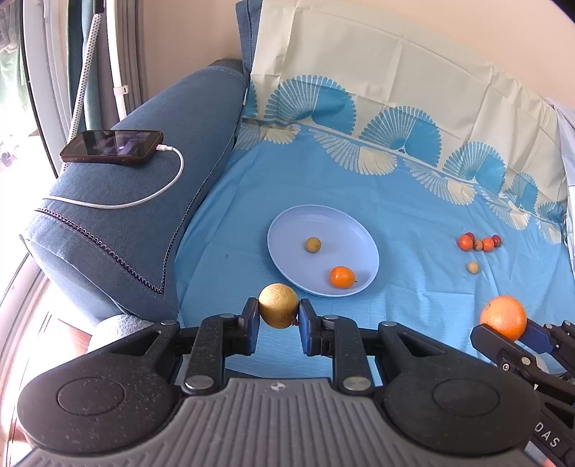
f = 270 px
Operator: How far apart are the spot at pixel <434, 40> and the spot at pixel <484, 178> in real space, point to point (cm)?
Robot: 48.6 cm
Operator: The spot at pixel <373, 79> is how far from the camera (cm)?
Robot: 61.2 cm
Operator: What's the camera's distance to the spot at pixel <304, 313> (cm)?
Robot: 11.9 cm
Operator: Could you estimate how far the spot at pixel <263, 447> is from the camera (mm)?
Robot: 40 mm
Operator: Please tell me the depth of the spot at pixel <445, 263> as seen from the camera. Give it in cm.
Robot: 49.4 cm
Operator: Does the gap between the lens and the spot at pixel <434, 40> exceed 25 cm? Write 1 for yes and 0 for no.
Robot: 1
